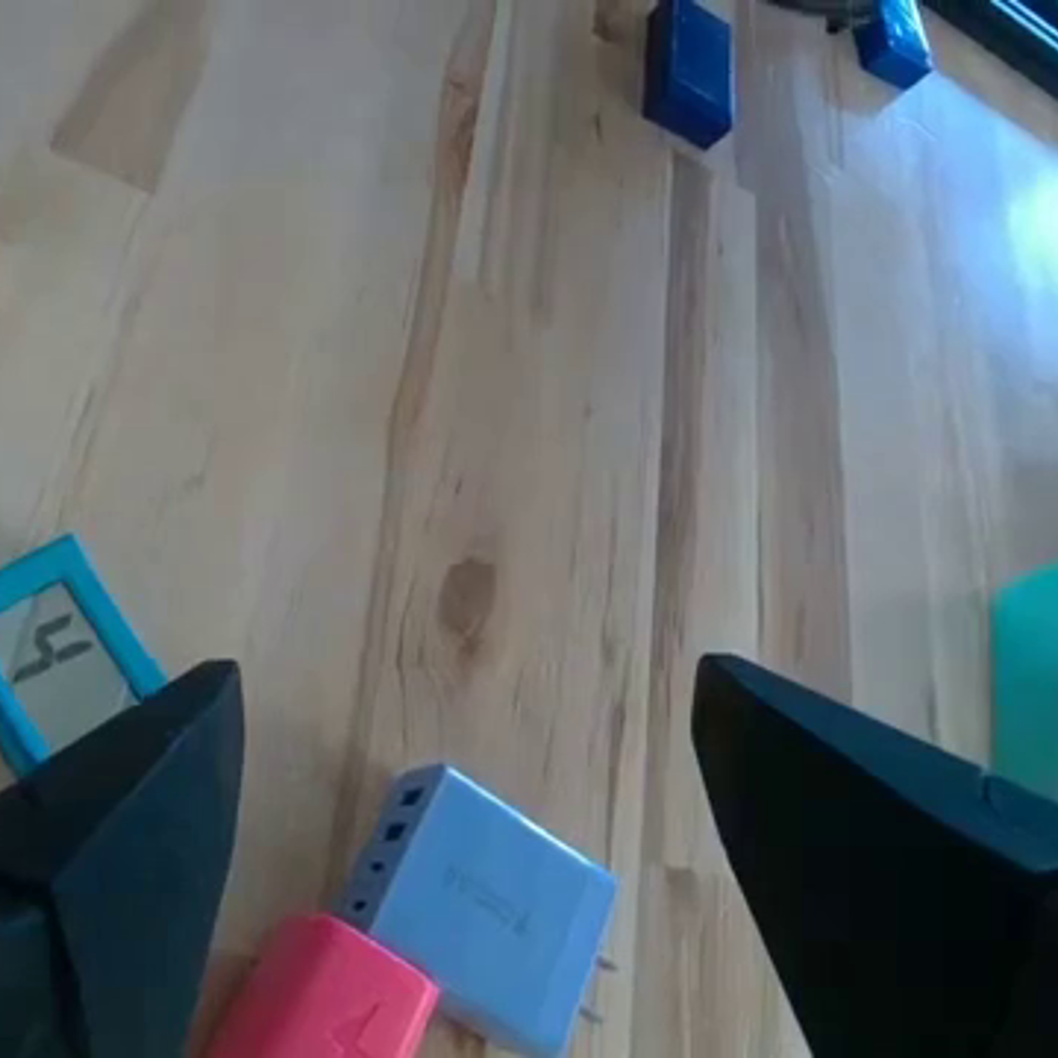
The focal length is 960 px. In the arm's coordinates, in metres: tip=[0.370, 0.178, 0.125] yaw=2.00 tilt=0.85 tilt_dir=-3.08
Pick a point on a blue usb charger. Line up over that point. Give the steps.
Blue usb charger: at (474, 868)
Going straight down, the gripper lands at: (224, 824)
Gap right in the image: about 0.053 m
Gap up in the image: about -0.010 m
Image right, in the arm's axes = (cos(yaw), sin(yaw)) = (cos(2.00), sin(2.00)) = (-0.416, 0.909)
Image up, in the arm's axes = (-sin(yaw), cos(yaw)) = (-0.909, -0.416)
Move = gap right * image right + gap up * image up = 0.053 * (-0.416, 0.909) + (-0.010) * (-0.909, -0.416) = (-0.013, 0.052) m
Target = tip + move = (0.370, 0.178) + (-0.013, 0.052) = (0.357, 0.230) m
Distance to move = sqrt((-0.013)^2 + 0.052^2) = 0.054 m
Lined up to begin with (within 0.02 m)? 0.054 >= 0.02, so no
